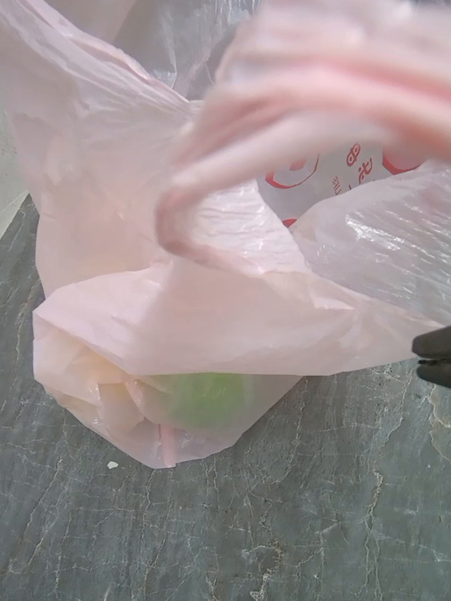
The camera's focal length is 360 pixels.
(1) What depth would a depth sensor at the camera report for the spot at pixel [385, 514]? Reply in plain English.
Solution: In camera coordinates, the spot at pixel [385, 514] has a depth of 20.1 centimeters.
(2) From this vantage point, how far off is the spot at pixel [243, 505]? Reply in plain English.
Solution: From where the picture was taken, the spot at pixel [243, 505] is about 23.6 centimeters away.
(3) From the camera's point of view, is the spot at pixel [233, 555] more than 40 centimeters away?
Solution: no
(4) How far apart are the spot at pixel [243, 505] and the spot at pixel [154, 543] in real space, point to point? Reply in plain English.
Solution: The 3D distance between the spot at pixel [243, 505] and the spot at pixel [154, 543] comes to 7.5 centimeters.
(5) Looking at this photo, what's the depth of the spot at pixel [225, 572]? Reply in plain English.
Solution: The spot at pixel [225, 572] lies at roughly 22.0 centimeters from the camera.
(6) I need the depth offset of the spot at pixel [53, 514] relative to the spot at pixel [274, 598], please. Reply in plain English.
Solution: From the viewpoint, the spot at pixel [53, 514] is farther than the spot at pixel [274, 598] by approximately 9.1 centimeters.
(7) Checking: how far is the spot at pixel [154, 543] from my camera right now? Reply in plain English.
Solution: The range from the camera to the spot at pixel [154, 543] is 24.8 centimeters.
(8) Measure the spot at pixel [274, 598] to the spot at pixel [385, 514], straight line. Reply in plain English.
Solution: The spot at pixel [385, 514] lies at a distance from the spot at pixel [274, 598] of about 8.8 centimeters.
